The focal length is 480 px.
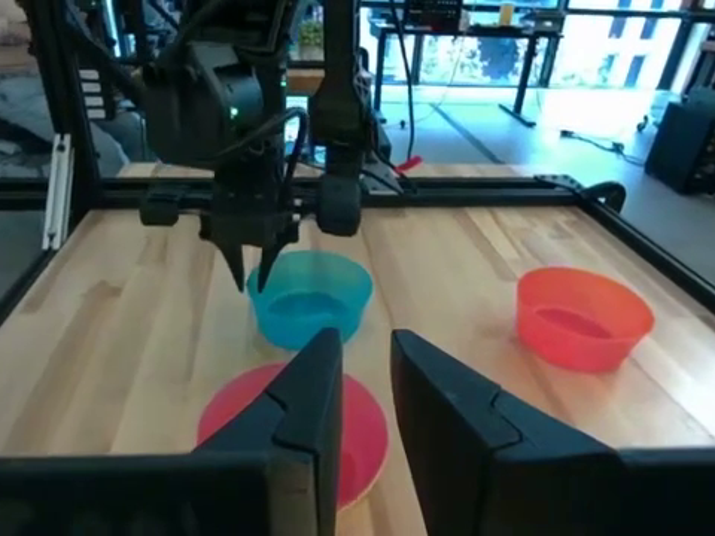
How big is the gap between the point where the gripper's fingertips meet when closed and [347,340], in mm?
348

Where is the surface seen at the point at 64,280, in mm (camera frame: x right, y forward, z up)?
(-313, 502, -14)

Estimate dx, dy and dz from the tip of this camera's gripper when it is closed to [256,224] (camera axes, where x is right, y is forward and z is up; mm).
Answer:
(-86, 274, 54)

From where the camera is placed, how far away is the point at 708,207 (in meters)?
3.179

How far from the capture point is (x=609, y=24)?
4.382 m

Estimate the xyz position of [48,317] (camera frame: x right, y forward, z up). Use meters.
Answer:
(-0.295, 0.446, -0.048)

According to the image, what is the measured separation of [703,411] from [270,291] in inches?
15.30

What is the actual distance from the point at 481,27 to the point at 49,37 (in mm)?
4233

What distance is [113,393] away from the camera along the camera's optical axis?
37.4cm

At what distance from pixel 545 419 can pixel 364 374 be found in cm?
35.5

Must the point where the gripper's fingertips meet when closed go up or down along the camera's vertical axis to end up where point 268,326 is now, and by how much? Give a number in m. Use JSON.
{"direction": "down", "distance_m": 0.034}

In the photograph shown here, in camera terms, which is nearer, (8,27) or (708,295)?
(708,295)

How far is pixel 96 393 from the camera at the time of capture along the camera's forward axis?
37.2 centimetres

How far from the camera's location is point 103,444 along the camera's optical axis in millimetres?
332

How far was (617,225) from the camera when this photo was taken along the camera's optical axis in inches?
27.39

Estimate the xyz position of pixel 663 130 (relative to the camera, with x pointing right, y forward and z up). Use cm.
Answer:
(220.8, 358.5, 99.5)

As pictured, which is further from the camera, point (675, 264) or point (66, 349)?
point (675, 264)

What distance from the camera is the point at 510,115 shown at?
4835 mm

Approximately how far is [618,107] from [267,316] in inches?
205.10

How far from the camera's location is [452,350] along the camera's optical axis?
452 mm

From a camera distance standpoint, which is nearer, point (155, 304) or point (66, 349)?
point (66, 349)

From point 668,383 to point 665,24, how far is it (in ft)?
16.638

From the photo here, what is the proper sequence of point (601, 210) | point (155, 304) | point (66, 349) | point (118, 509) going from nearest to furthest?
point (118, 509)
point (66, 349)
point (155, 304)
point (601, 210)

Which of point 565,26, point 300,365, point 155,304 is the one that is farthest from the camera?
point 565,26

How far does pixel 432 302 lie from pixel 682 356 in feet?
0.782

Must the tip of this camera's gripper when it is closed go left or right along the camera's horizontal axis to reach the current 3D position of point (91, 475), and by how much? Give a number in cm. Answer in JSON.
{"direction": "left", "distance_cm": 2.4}

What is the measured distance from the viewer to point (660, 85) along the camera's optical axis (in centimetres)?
451.2
